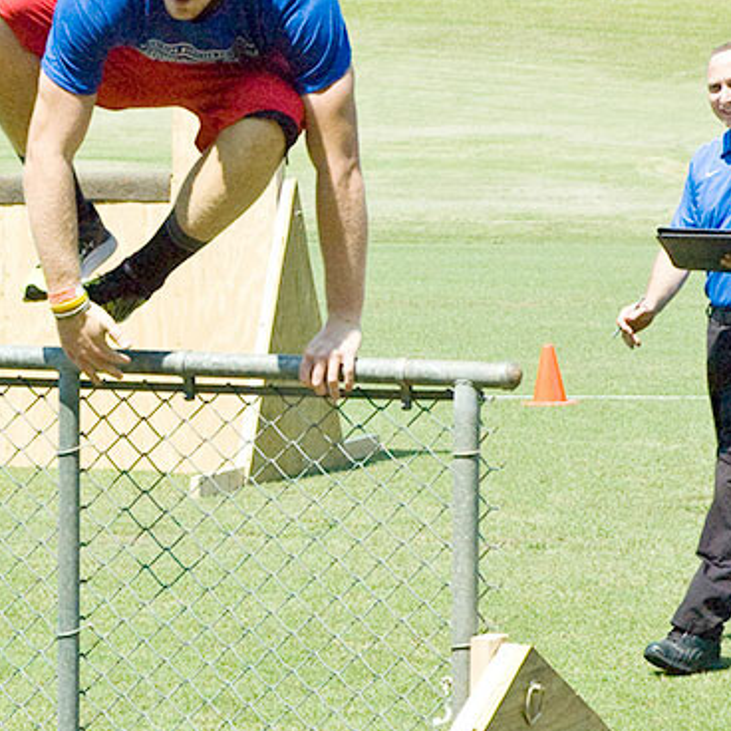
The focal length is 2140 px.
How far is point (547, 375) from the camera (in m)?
13.36
